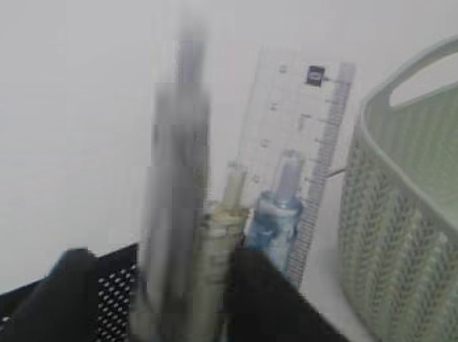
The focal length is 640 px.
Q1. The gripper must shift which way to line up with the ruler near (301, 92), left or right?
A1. Right, no doubt.

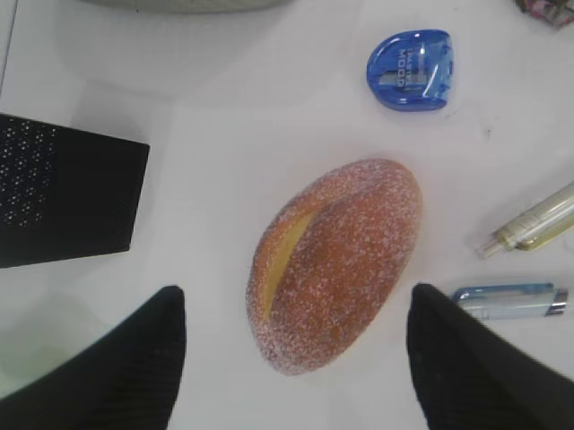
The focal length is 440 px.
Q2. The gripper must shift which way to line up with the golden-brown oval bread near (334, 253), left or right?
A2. Right, no doubt.

